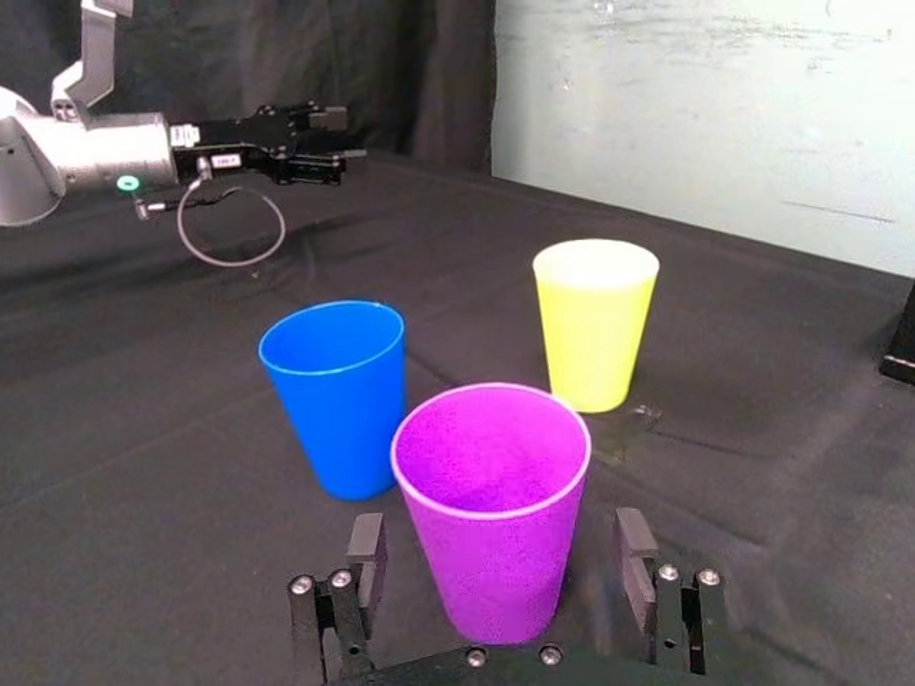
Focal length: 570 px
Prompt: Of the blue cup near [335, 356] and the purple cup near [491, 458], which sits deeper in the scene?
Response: the blue cup

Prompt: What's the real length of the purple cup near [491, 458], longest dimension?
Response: 3.6in

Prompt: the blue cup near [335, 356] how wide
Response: 2.1in

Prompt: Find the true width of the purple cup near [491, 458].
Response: 2.1in

